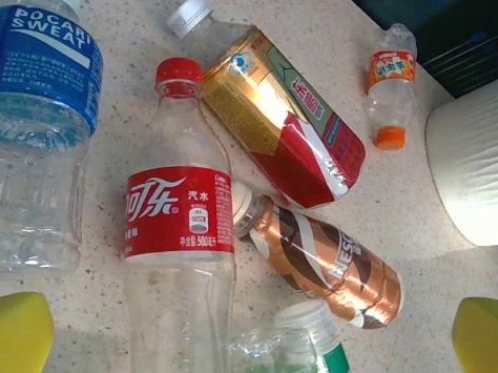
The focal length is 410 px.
<question>Is the blue-labelled bottle at <25, 71> over to the left of my hand?</question>
<answer>yes</answer>
<question>In the picture, would the red-labelled cola bottle at <177, 214> be moved right or left to get to the blue-labelled bottle at <25, 71>?</question>
<answer>left</answer>
<question>To put the red-labelled cola bottle at <177, 214> at the blue-labelled bottle at <25, 71>, which way in the frame must it move? Answer with up or down.</question>
<answer>up</answer>
<question>Is advancing the gripper 0.052 m too little to take its fingertips up to the red-labelled cola bottle at <177, 214>?</question>
<answer>yes</answer>
